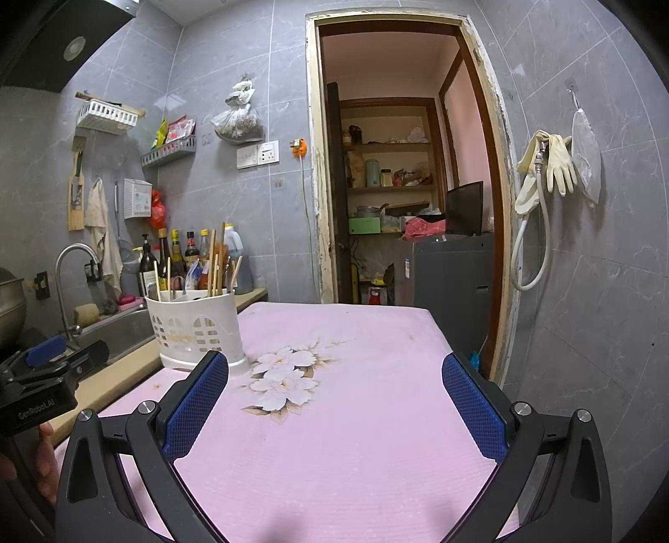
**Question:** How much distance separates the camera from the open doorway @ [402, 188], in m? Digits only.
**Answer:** 1.976

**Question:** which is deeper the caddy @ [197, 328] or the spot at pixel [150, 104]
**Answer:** spot at pixel [150, 104]

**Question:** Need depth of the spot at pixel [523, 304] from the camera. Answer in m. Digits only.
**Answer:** 0.788

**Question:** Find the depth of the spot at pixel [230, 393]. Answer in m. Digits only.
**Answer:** 0.307

